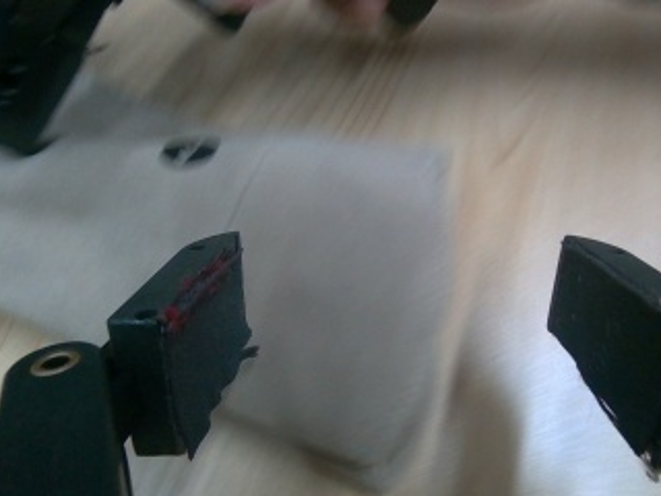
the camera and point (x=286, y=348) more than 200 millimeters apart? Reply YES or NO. NO
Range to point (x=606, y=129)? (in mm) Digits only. 163
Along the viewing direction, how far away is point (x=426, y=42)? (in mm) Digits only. 197
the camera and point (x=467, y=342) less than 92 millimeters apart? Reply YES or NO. NO
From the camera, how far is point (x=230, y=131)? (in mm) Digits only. 178
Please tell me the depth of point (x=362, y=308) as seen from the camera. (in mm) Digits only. 134
